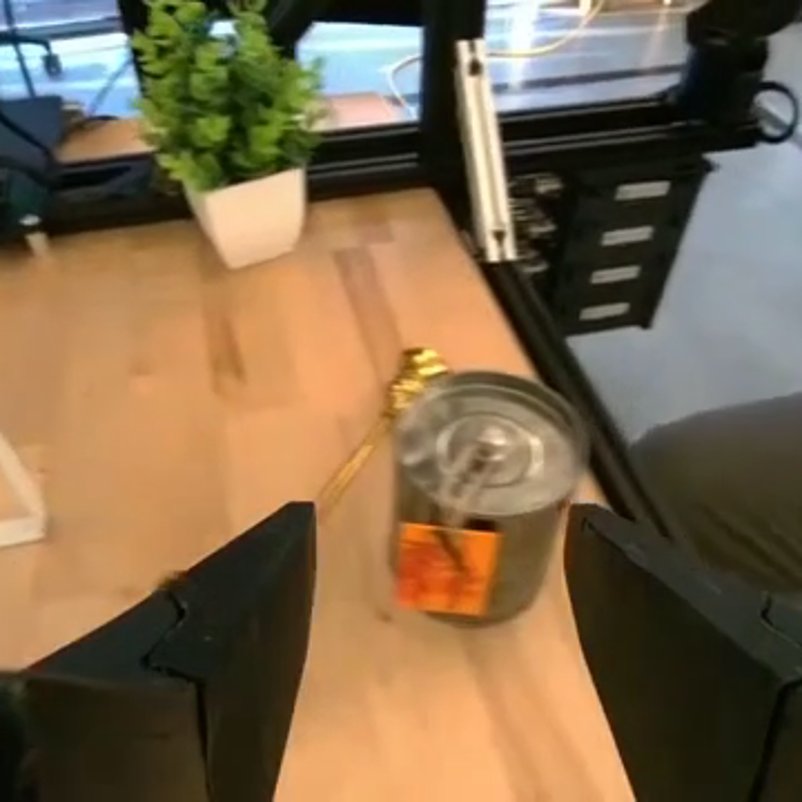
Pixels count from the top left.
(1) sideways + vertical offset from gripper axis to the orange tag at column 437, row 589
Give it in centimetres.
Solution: Move 1.5 cm right and 11.0 cm down.
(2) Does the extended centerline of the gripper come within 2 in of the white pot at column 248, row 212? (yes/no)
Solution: no
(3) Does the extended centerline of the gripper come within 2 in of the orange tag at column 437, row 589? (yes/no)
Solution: no
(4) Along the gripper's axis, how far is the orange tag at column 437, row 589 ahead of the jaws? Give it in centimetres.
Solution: Around 14.8 cm forward.
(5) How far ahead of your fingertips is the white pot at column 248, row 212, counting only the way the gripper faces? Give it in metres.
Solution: Roughly 0.391 m.
